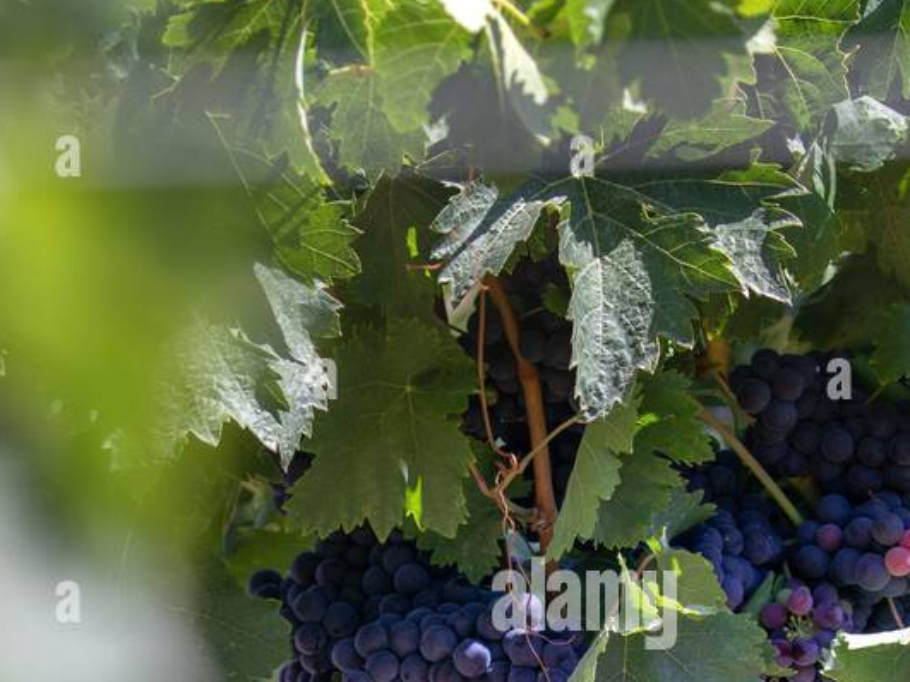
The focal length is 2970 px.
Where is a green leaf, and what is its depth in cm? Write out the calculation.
Position in the image: (626, 257)
Edges: (443, 271), (785, 249)
Apparent size = sqrt((785 - 443)^2 + (271 - 249)^2) = 343 px
Real size ≈ 14.6 cm
Depth = focal length * real size / apparent size = 2970 * 14.6 / 343 = 126.4 cm
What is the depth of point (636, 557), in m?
1.354
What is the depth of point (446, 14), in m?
1.212
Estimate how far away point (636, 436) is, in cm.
132.8
